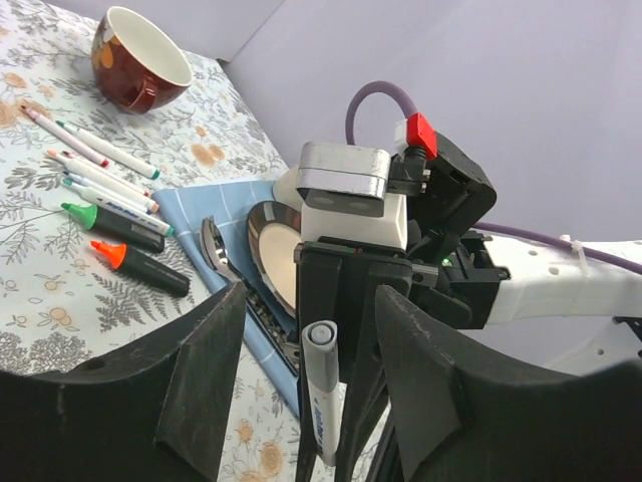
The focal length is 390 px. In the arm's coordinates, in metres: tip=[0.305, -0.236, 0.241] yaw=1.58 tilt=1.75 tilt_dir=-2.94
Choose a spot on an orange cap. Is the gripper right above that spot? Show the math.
Orange cap: at (114, 253)
Going straight down, the gripper lands at: (42, 474)
Error right in the picture ~ -0.040 m (measured parallel to the ground, though from here the point appears right of the landing spot)
Error up in the picture ~ 0.165 m
Picture right, in the arm's axes = (cos(yaw), sin(yaw)) = (cos(1.58), sin(1.58)) = (-0.009, 1.000)
Picture up, in the arm's axes = (-sin(yaw), cos(yaw)) = (-1.000, -0.009)
Move = error right * picture right + error up * picture up = -0.040 * (-0.009, 1.000) + 0.165 * (-1.000, -0.009) = (-0.165, -0.041) m
Goal = tip + move = (0.305, -0.236) + (-0.165, -0.041) = (0.140, -0.277) m
Distance to move = sqrt((-0.165)**2 + (-0.041)**2) = 0.170 m
Lined up (within 0.02 m)? 0.170 >= 0.02, so no
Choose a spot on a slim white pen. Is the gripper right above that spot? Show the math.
Slim white pen: at (76, 145)
Going straight down, the gripper lands at: (42, 474)
Error right in the picture ~ -0.128 m (measured parallel to the ground, though from here the point appears right of the landing spot)
Error up in the picture ~ 0.260 m
Picture right, in the arm's axes = (cos(yaw), sin(yaw)) = (cos(1.58), sin(1.58)) = (-0.009, 1.000)
Picture up, in the arm's axes = (-sin(yaw), cos(yaw)) = (-1.000, -0.009)
Move = error right * picture right + error up * picture up = -0.128 * (-0.009, 1.000) + 0.260 * (-1.000, -0.009) = (-0.259, -0.130) m
Goal = tip + move = (0.305, -0.236) + (-0.259, -0.130) = (0.046, -0.366) m
Distance to move = sqrt((-0.259)**2 + (-0.130)**2) = 0.290 m
Lined up (within 0.02 m)? 0.290 >= 0.02, so no
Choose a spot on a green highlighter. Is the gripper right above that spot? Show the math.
Green highlighter: at (94, 218)
Going straight down, the gripper lands at: (42, 474)
Error right in the picture ~ -0.071 m (measured parallel to the ground, though from here the point appears right of the landing spot)
Error up in the picture ~ 0.185 m
Picture right, in the arm's axes = (cos(yaw), sin(yaw)) = (cos(1.58), sin(1.58)) = (-0.009, 1.000)
Picture up, in the arm's axes = (-sin(yaw), cos(yaw)) = (-1.000, -0.009)
Move = error right * picture right + error up * picture up = -0.071 * (-0.009, 1.000) + 0.185 * (-1.000, -0.009) = (-0.184, -0.073) m
Goal = tip + move = (0.305, -0.236) + (-0.184, -0.073) = (0.121, -0.309) m
Distance to move = sqrt((-0.184)**2 + (-0.073)**2) = 0.198 m
Lined up (within 0.02 m)? 0.198 >= 0.02, so no
